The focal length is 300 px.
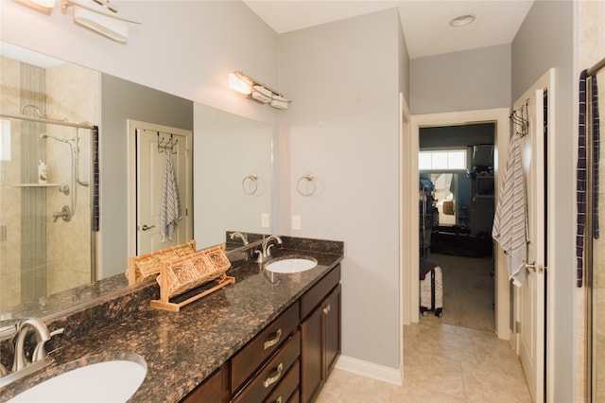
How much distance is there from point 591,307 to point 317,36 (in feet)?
7.98

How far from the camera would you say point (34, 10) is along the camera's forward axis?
1.00 meters

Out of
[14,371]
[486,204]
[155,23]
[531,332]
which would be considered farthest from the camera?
[486,204]

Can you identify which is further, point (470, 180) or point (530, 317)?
point (470, 180)

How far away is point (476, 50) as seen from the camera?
2795 millimetres

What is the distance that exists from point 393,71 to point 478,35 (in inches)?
41.3

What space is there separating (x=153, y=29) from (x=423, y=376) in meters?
2.83

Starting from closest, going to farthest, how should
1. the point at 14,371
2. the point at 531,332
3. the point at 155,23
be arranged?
the point at 14,371 < the point at 155,23 < the point at 531,332

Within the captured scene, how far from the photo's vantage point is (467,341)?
2771 mm

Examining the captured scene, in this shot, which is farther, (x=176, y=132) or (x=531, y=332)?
(x=531, y=332)

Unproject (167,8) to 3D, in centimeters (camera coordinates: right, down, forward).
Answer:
(-67, -95, 147)

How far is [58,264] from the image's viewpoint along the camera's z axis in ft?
3.69

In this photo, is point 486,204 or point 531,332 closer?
point 531,332

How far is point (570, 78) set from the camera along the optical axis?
1529 millimetres

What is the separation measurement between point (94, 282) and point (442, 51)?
3269 millimetres

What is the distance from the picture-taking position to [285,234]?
2541 millimetres

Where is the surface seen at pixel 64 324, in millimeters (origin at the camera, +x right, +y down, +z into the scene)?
(-839, 432, 1051)

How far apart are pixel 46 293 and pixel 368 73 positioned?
7.30 feet

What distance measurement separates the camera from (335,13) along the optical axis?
2207 mm

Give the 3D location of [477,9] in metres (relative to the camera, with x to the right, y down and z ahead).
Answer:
(1.27, -1.38, 2.15)

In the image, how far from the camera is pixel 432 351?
261 cm

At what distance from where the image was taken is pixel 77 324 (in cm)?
109

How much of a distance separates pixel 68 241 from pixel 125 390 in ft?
1.98
